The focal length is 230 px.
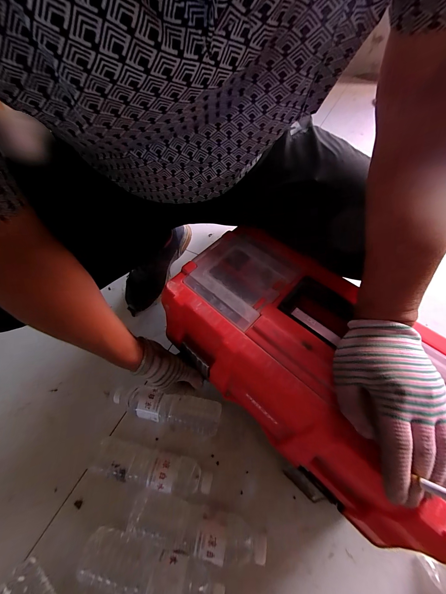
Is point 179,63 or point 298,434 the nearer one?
point 179,63

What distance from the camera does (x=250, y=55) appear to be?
0.154 metres

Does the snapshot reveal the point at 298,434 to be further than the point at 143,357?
No

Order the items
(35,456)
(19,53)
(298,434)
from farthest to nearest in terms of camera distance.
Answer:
(35,456), (298,434), (19,53)

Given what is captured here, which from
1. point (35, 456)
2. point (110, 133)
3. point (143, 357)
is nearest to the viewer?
point (110, 133)

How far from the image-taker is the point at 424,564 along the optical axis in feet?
1.162

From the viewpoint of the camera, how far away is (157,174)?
28.4cm

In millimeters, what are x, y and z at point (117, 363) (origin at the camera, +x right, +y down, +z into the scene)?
(-156, 98, 348)

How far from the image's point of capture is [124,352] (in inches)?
13.75

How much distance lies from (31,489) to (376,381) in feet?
1.990

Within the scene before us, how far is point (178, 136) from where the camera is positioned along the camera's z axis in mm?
237

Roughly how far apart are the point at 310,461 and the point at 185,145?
415 millimetres

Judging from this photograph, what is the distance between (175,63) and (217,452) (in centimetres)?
54.2

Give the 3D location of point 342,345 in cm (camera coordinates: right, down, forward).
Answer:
(14.6, 5.9, 28.3)

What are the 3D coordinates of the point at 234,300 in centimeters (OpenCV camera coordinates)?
(1.7, 0.6, 34.4)

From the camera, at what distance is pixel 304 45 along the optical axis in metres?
0.166

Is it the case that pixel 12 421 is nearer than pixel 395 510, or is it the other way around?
pixel 395 510

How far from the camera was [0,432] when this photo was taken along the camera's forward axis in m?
0.479

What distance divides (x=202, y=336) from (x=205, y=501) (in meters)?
0.305

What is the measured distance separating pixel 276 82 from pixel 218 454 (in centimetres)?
54.9

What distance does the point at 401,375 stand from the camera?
22.2cm

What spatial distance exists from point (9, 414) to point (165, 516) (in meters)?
0.394

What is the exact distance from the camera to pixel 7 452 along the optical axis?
0.461m
